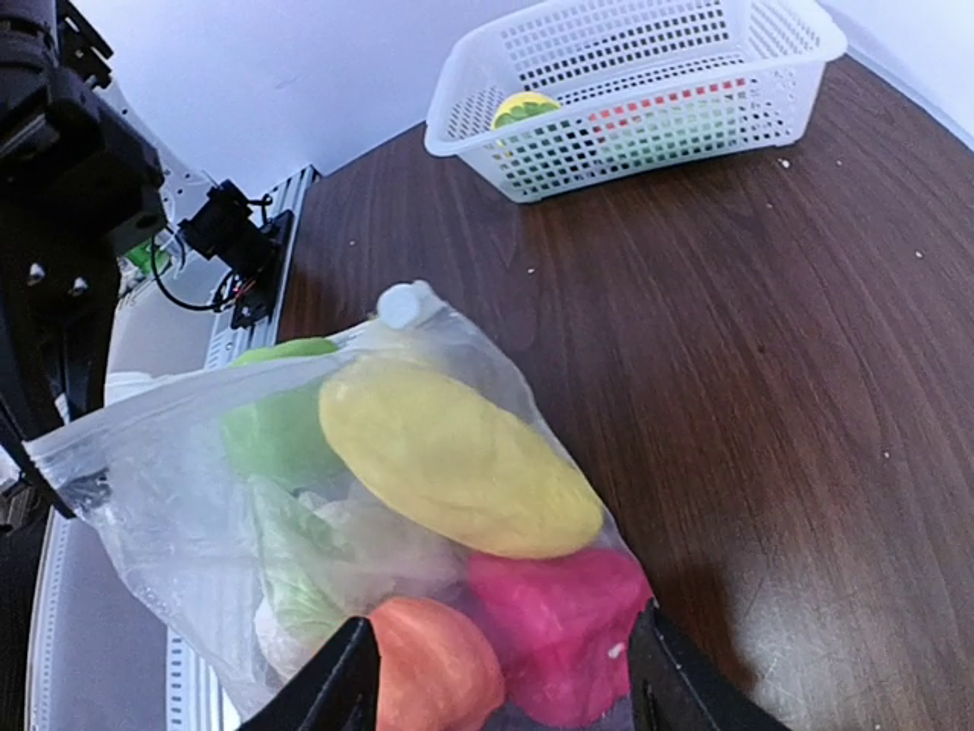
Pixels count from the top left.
Tell me how much farther the gripper must advance to line up with the basket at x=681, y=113. Measure in mm. 327 millimeters in the pointing direction.
What's the horizontal offset of the basket from the tool tip in this view? Measure in mm. Roughly 138 millimeters to the right for the basket.
